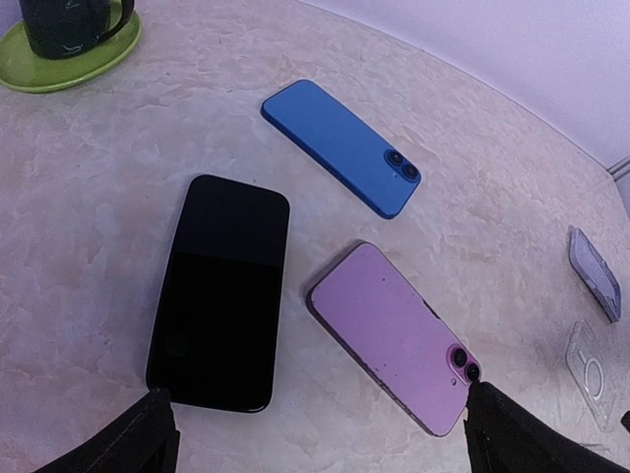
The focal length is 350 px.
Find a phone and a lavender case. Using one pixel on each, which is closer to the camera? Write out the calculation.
Phone: at (313, 120), depth ≈ 28.7 cm
Lavender case: at (364, 301), depth ≈ 23.2 cm
Depths: 23.2 < 28.7
Answer: lavender case
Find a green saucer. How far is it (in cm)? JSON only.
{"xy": [84, 66], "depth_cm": 22.8}
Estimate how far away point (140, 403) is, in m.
0.079
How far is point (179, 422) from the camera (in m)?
0.165
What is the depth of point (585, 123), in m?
0.561
